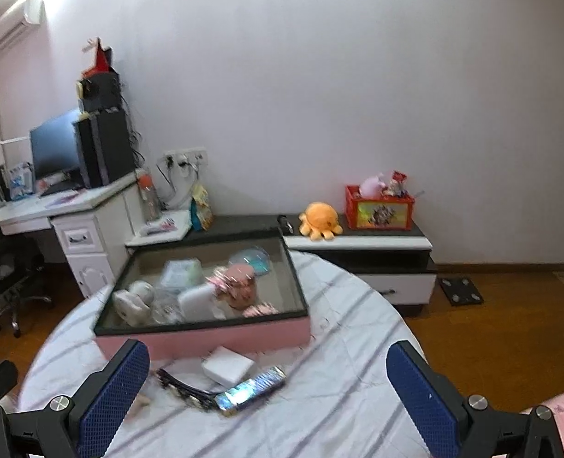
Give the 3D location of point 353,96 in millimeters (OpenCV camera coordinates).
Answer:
(364, -679, 1303)

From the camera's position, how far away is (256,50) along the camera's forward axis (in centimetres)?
122.9

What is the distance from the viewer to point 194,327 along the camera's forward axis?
30.2cm

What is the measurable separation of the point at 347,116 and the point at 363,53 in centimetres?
36.5

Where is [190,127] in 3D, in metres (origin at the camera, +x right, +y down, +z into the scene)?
(-0.478, -0.550, 1.401)

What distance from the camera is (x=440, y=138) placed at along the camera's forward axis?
4.415 feet

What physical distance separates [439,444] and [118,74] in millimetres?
1827

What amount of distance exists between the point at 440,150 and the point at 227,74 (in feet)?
3.925

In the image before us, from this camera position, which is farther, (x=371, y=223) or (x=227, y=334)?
(x=371, y=223)

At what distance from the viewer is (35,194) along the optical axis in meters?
1.453

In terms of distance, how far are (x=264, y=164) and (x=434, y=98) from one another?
1.006 metres

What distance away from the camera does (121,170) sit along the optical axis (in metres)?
1.292

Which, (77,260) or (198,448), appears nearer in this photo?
(198,448)

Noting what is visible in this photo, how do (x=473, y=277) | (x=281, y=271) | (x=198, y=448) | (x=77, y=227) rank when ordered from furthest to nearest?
(x=473, y=277) > (x=77, y=227) > (x=281, y=271) > (x=198, y=448)

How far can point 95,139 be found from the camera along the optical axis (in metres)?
1.095

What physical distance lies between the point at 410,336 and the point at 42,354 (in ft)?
1.811

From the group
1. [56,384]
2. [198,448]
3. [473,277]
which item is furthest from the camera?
[473,277]

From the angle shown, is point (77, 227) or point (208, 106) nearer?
point (77, 227)

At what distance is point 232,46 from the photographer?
121.8 centimetres

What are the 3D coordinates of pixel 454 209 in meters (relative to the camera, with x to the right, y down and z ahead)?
(1.041, -0.145, 1.498)

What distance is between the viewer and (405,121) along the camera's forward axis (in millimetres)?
1330

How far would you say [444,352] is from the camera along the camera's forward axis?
3.552ft

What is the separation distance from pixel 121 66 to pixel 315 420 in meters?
1.788
